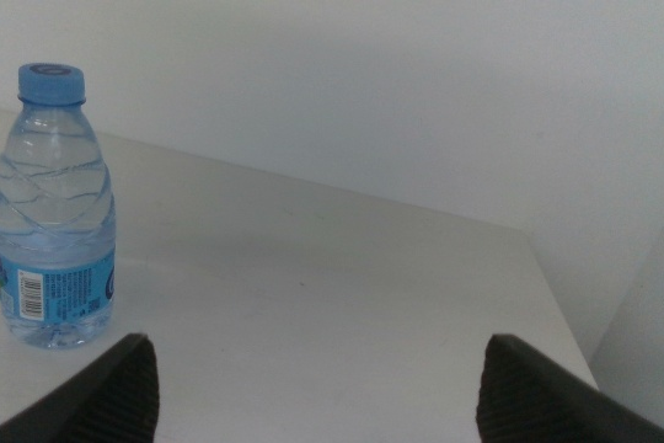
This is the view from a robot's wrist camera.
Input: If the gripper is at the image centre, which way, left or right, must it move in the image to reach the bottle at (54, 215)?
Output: left
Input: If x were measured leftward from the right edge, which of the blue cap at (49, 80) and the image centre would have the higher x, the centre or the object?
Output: the object
